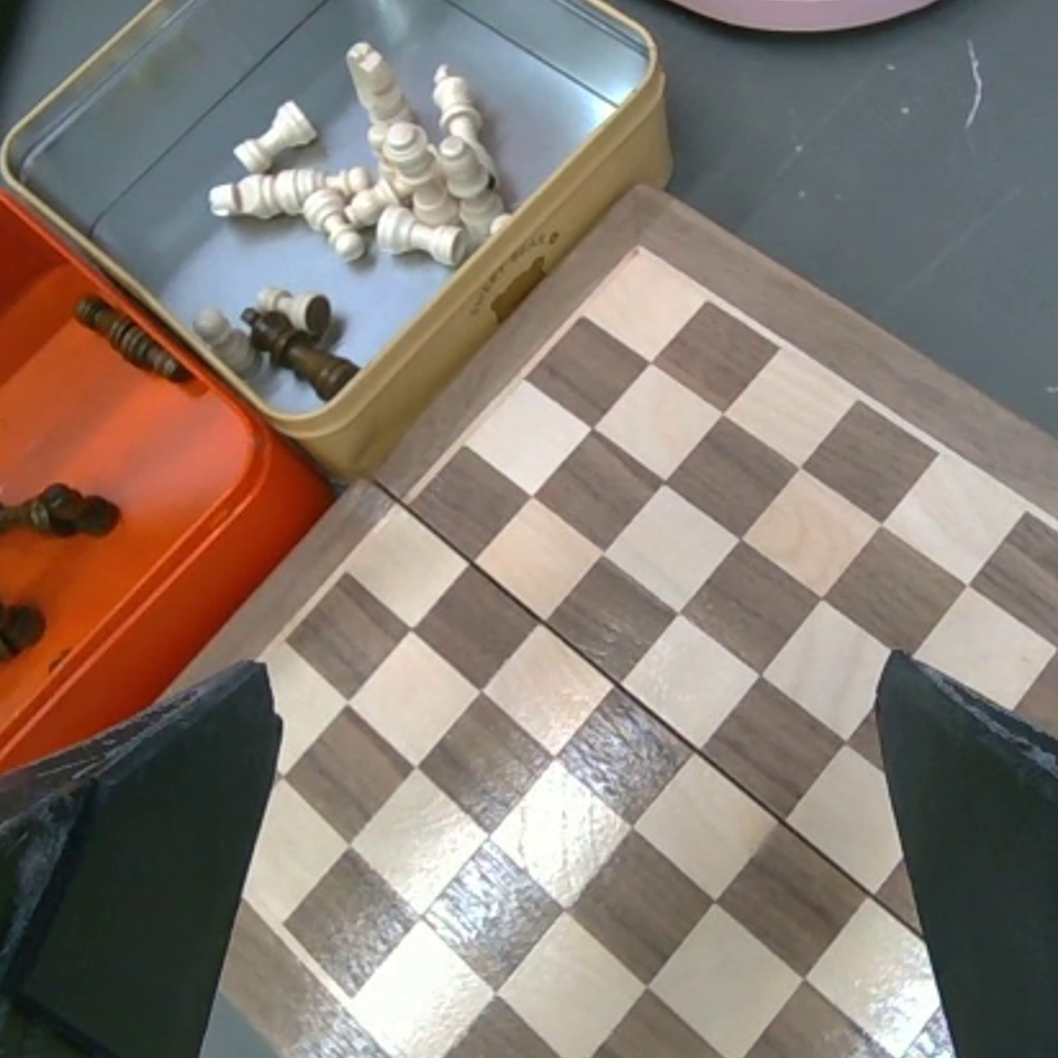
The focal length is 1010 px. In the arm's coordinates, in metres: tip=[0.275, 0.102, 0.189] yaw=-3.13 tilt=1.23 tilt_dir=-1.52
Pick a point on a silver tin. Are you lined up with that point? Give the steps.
Silver tin: pixel (222, 70)
Going straight down, the gripper lands at: (649, 802)
Error right in the image ≈ -0.174 m
Error up in the image ≈ 0.299 m
Image right, in the arm's axes = (cos(yaw), sin(yaw)) = (cos(-3.13), sin(-3.13)) = (-1.000, -0.012)
Image up, in the arm's axes = (-sin(yaw), cos(yaw)) = (0.012, -1.000)
Move = error right × image right + error up × image up = -0.174 × (-1.000, -0.012) + 0.299 × (0.012, -1.000) = (0.178, -0.297) m
Target = tip + move = (0.275, 0.102) + (0.178, -0.297) = (0.453, -0.195) m
Distance to move = √(0.178² + (-0.297)²) = 0.346 m
Lined up (within 0.02 m)? 0.346 ≥ 0.02, so no
